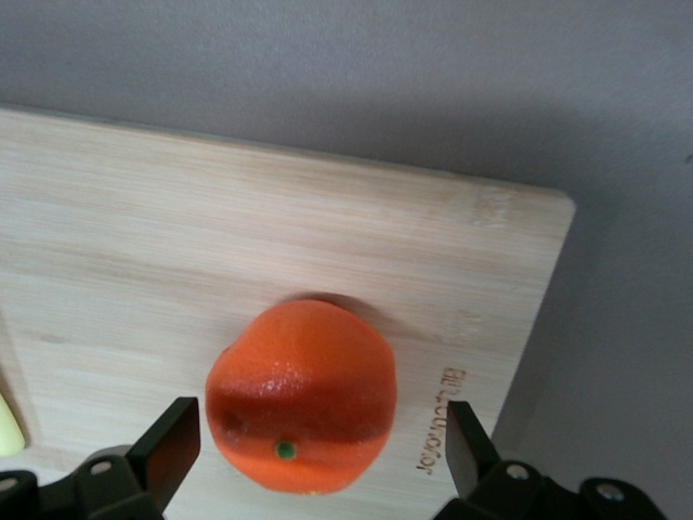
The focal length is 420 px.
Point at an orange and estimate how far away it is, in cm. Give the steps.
Position in the image: (301, 392)
Opposite edges: (243, 474), (365, 322)
Span in the image = sqrt((365 - 243)**2 + (474 - 322)**2) = 195 px
Real span ~ 7.2 cm
Distance = focal length * real span / span in the image = 420 * 7.2 / 195 = 15.5 cm
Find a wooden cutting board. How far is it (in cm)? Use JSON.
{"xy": [147, 243], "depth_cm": 18.0}
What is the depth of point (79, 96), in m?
0.171
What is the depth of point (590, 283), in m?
0.185
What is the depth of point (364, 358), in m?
0.154
